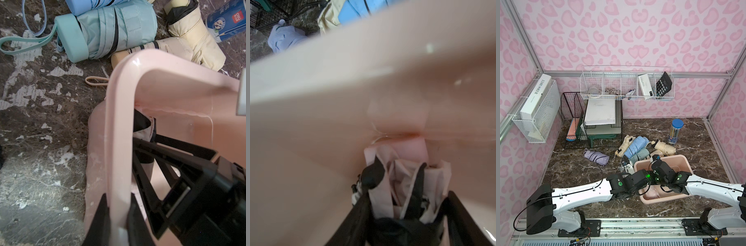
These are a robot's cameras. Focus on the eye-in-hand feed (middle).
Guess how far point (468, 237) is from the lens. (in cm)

Approx. 5.5 centimeters.

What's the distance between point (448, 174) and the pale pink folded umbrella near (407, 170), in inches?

Approx. 1.0 inches.

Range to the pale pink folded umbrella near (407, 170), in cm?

Approx. 8.4 centimeters.

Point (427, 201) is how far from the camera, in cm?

Approx. 7.6 centimeters.

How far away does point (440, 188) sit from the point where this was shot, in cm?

Approx. 7.8 centimeters.

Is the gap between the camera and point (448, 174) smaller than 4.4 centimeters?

No.

